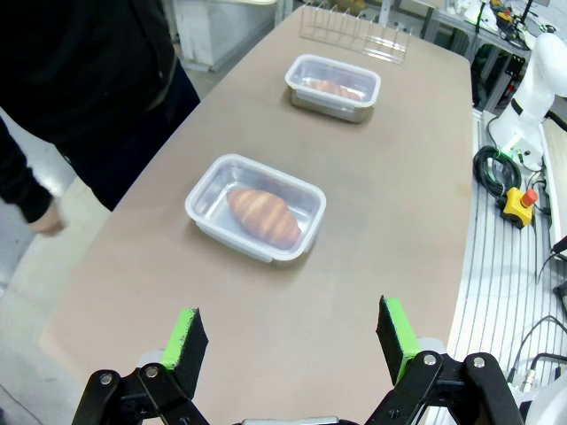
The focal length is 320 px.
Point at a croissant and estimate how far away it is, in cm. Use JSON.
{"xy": [262, 212], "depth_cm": 47.3}
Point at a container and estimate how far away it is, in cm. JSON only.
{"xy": [233, 172], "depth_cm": 53.4}
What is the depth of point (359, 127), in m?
0.639
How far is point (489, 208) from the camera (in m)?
0.722
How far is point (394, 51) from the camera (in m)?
0.815
